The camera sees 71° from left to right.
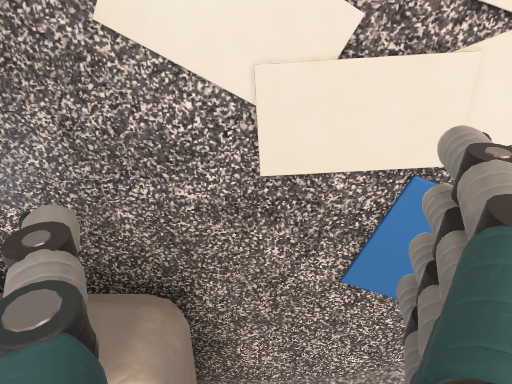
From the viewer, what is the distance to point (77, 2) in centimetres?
23.9

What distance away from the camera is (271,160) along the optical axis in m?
0.293

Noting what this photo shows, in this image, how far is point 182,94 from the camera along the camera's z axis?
10.63 inches

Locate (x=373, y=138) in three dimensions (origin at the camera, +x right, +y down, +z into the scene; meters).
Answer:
(0.092, -0.042, 0.284)

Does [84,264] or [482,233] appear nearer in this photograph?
[482,233]

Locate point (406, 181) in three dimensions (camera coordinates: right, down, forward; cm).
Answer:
(12.8, -0.9, 30.8)

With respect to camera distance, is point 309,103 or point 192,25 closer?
point 192,25

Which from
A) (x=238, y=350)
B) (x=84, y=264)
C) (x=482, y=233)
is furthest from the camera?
(x=238, y=350)

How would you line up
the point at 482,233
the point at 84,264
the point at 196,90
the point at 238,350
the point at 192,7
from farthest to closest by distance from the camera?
the point at 238,350 → the point at 84,264 → the point at 196,90 → the point at 192,7 → the point at 482,233

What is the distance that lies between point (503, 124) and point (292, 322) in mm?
275

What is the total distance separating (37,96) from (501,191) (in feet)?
0.979

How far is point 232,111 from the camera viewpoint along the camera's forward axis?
0.277m

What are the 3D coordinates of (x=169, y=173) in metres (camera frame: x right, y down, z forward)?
(-0.073, -0.016, 0.304)

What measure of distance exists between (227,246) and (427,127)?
0.657ft

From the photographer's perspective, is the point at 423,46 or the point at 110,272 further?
the point at 110,272

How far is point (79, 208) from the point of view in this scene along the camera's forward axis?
322 millimetres

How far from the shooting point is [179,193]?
0.314 metres

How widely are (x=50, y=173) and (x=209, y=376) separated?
308 millimetres

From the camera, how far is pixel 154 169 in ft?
0.991

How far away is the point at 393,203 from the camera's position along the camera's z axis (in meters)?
0.317

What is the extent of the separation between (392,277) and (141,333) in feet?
0.788

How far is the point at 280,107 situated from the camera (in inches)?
10.67

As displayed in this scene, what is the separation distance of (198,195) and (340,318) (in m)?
0.213
